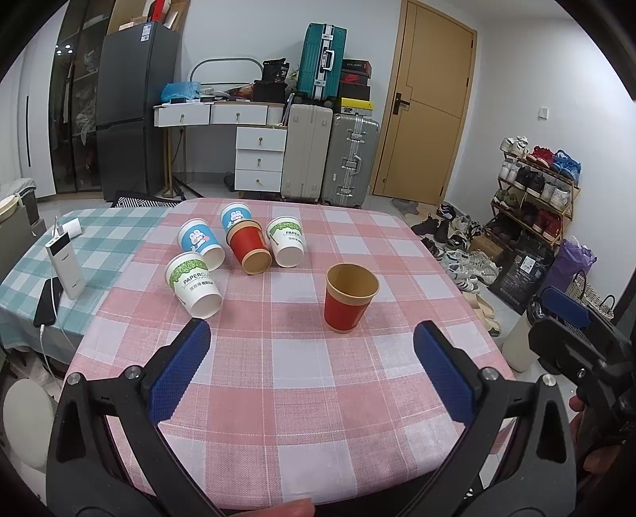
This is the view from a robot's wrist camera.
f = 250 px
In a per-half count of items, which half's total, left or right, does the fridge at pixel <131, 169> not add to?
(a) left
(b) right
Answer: (b)
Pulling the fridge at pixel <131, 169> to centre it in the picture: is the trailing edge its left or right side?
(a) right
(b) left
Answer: (b)
